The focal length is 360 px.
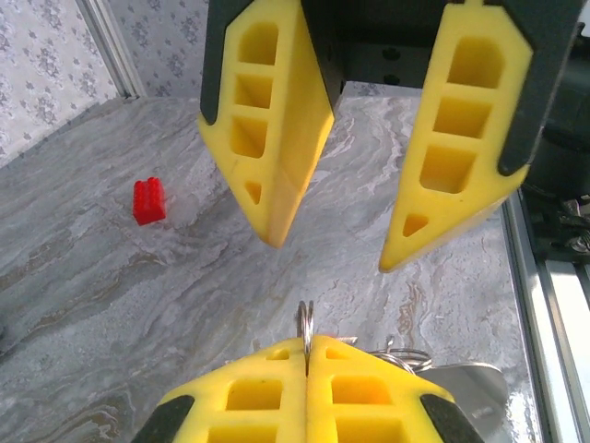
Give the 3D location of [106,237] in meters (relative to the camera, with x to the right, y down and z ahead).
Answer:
(-0.222, 0.018, 0.413)

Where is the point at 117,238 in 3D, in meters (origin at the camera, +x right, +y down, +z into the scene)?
(-0.207, 0.019, 0.409)

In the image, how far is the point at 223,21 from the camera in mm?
94

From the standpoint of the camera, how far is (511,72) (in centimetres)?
7.6

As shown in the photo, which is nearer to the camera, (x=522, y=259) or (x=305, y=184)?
(x=305, y=184)

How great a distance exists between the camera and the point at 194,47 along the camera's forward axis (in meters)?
0.719

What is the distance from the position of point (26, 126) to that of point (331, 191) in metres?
0.557

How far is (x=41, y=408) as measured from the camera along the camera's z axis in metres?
0.272

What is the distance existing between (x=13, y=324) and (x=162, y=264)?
143 millimetres

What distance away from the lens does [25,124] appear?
61.3cm

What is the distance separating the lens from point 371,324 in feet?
0.957

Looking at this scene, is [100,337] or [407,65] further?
[100,337]

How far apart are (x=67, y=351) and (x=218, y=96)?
12.24 inches

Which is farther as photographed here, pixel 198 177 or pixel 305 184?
pixel 198 177

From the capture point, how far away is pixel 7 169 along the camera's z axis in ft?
1.865

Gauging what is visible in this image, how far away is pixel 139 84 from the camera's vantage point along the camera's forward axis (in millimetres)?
808
